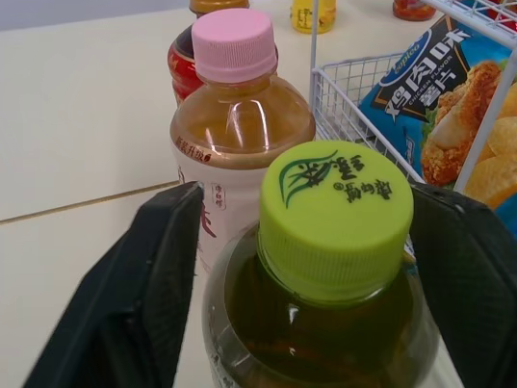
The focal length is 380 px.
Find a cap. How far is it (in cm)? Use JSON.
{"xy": [337, 202], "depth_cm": 7.2}
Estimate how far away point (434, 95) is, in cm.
23.2
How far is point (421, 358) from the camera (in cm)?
8.5
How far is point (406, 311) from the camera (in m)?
0.083
